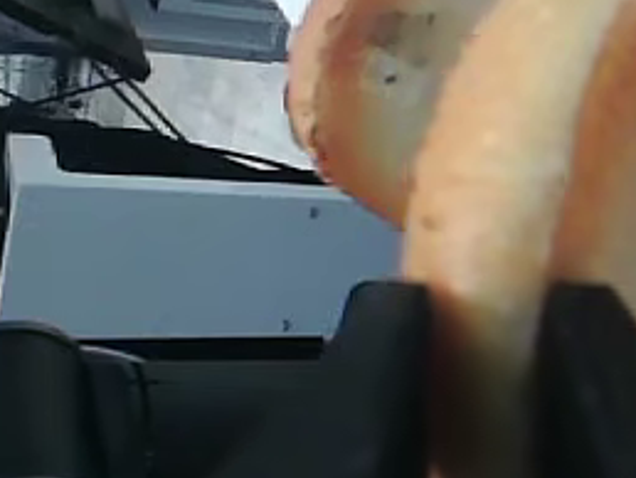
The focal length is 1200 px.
The spot at pixel x=20, y=311 vs the spot at pixel x=412, y=407: how much deeper into the scene is the first? by 81.2 centimetres
Give me the depth of the spot at pixel x=151, y=257. It's about 93.9 centimetres away.
Would you say the spot at pixel x=205, y=457 or the spot at pixel x=388, y=476 is farther from the camera? The spot at pixel x=205, y=457, it's more distant.
State how much farther from the camera the spot at pixel x=40, y=348 is than the spot at pixel x=592, y=43. Just about 33.4 centimetres.
Any idea how far the spot at pixel x=40, y=348 is from the spot at pixel x=20, y=311? Roughly 48.2 centimetres in a straight line.
